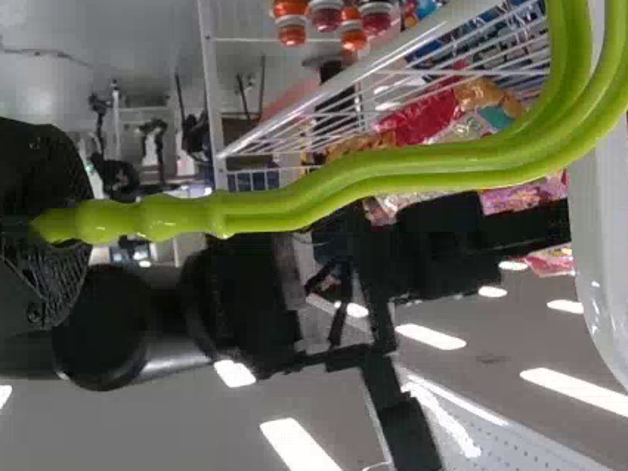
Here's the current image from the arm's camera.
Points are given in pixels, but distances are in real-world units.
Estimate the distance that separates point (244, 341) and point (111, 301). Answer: The direct distance between point (244, 341) and point (111, 301) works out to 2.9 in.
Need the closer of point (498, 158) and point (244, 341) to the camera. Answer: Point (498, 158) and point (244, 341) differ in depth, and the closer of them is point (498, 158).
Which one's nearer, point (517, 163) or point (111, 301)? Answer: Comparing how far point (517, 163) and point (111, 301) are from the camera, the nearer is point (517, 163).
